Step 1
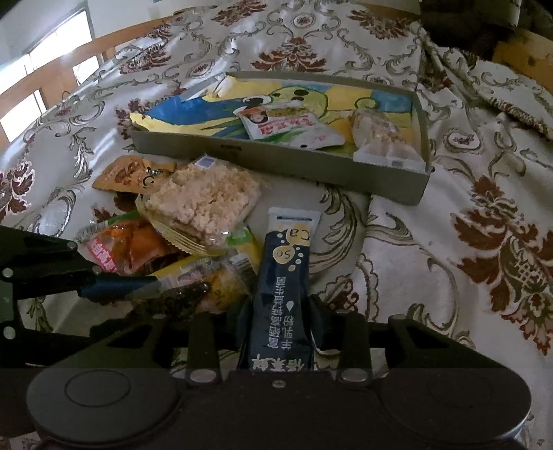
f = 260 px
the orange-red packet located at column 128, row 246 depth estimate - 18.9 cm
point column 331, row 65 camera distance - 46.8 cm
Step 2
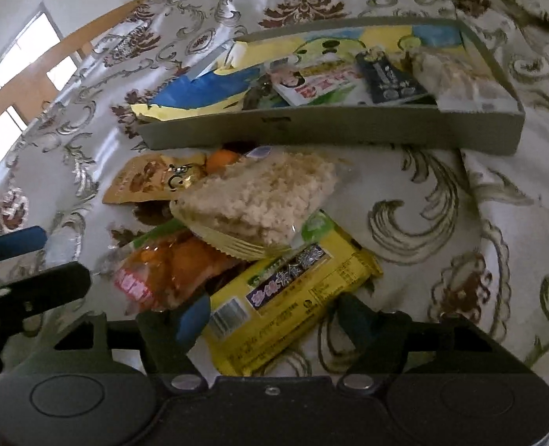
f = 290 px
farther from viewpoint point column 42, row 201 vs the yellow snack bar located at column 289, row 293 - Point column 42, row 201
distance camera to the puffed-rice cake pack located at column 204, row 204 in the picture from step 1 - 19.6 cm
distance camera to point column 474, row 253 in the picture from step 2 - 13.6 cm
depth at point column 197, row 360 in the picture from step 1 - 6.1 cm
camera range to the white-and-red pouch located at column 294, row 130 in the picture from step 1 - 28.5 cm
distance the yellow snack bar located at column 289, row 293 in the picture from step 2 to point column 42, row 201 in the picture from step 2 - 30.7 cm
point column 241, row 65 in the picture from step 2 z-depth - 38.2 cm
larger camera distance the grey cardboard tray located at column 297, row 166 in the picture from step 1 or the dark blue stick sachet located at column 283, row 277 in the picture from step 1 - The grey cardboard tray
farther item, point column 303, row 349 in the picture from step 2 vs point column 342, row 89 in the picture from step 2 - Point column 342, row 89 in the picture from step 2
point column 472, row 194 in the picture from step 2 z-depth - 15.7 cm
